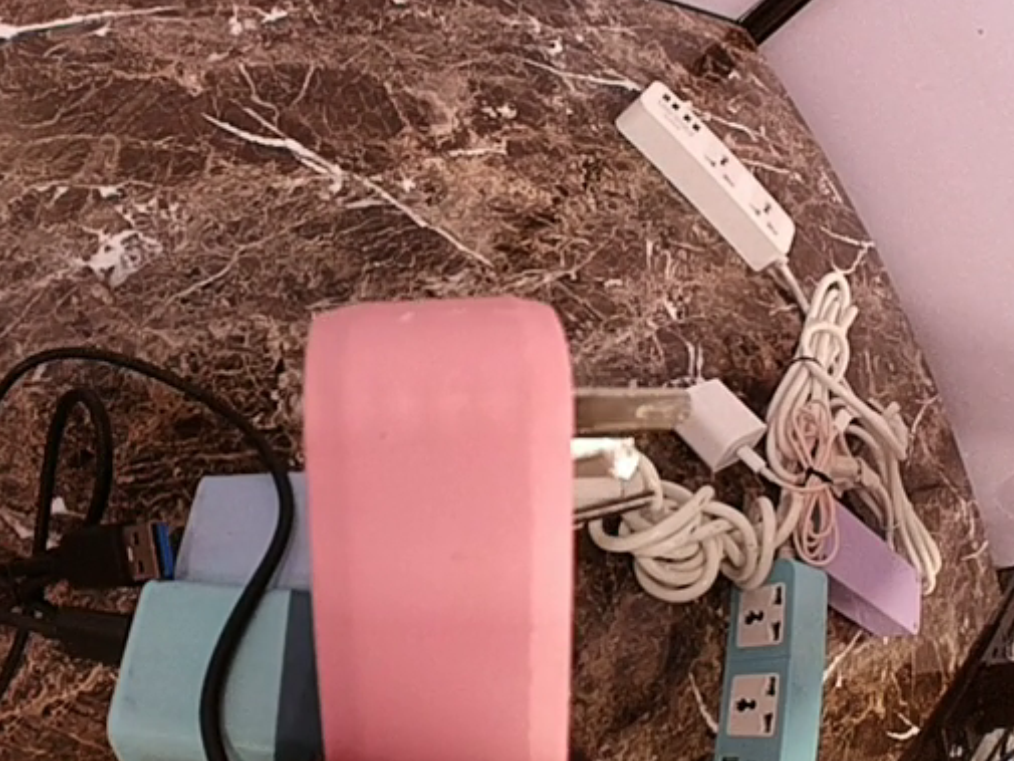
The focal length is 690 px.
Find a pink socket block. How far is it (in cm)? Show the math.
Position in the image: (438, 402)
Edges: (314, 599), (571, 599)
Span in the image = 571 - 314 = 257 px
True span ≈ 2.9 cm
Distance from the camera = focal length * true span / span in the image = 690 * 2.9 / 257 = 7.8 cm
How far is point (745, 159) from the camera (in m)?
0.536
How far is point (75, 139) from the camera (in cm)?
27.9
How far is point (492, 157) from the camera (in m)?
0.390
